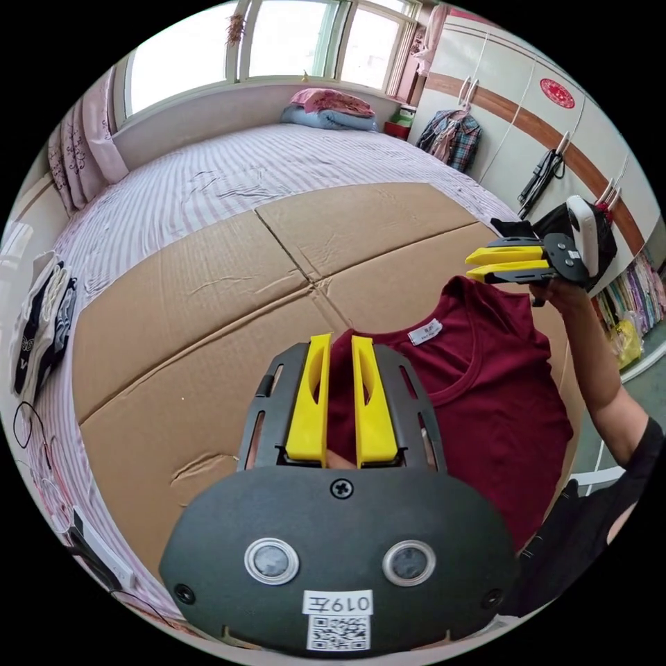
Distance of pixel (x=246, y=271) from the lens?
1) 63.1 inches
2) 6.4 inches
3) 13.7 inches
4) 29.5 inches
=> 3
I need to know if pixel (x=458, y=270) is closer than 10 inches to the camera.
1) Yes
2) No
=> 2
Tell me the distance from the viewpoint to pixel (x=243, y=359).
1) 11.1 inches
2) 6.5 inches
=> 1
